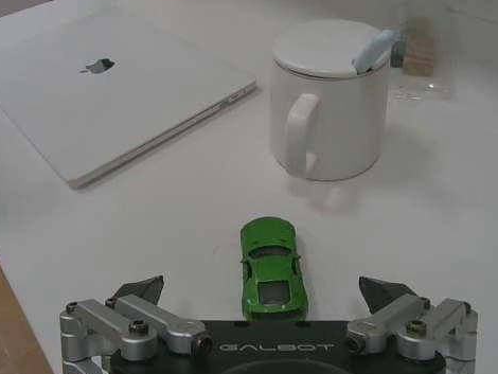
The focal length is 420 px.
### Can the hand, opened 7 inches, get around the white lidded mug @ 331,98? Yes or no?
yes

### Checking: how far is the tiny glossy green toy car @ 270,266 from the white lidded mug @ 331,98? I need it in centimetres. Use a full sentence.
The vector from the tiny glossy green toy car @ 270,266 to the white lidded mug @ 331,98 has a length of 11.8 centimetres.

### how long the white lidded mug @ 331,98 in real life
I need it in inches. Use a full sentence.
Tip to tip, the white lidded mug @ 331,98 measures about 4.8 inches.

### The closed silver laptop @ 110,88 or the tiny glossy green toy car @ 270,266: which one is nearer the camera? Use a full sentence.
Weighing the closed silver laptop @ 110,88 against the tiny glossy green toy car @ 270,266 for camera distance, the nearer is the tiny glossy green toy car.

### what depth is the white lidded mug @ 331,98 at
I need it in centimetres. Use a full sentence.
In this image, the depth of the white lidded mug @ 331,98 is roughly 27.5 centimetres.

